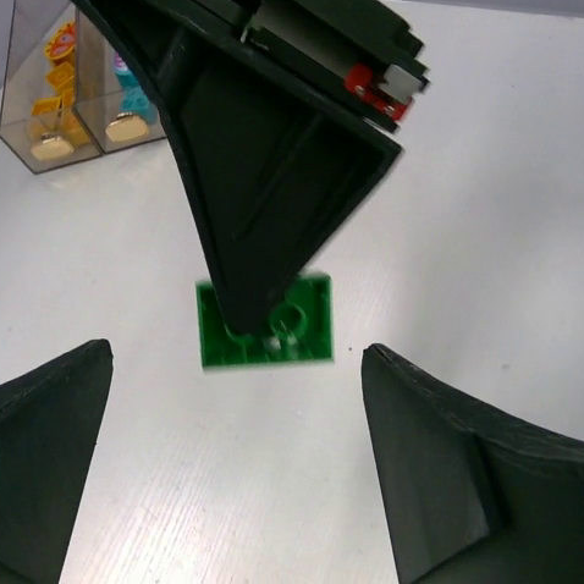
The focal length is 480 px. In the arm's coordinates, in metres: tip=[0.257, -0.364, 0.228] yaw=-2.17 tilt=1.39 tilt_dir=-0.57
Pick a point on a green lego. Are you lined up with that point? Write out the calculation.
Green lego: pixel (297, 334)
Going straight down, the gripper lands at: (294, 467)
Gap right in the image ≈ 0.018 m
Gap up in the image ≈ 0.016 m
Image right, in the arm's axes = (cos(yaw), sin(yaw)) = (cos(-2.17), sin(-2.17)) = (-0.564, -0.826)
Image up, in the arm's axes = (-sin(yaw), cos(yaw)) = (0.826, -0.564)
Move = gap right × image right + gap up × image up = 0.018 × (-0.564, -0.826) + 0.016 × (0.826, -0.564) = (0.003, -0.024) m
Target = tip + move = (0.257, -0.364) + (0.003, -0.024) = (0.260, -0.388) m
Length of the move = √(0.003² + (-0.024)²) = 0.024 m
Lined up (within 0.02 m)? 0.024 ≥ 0.02, so no
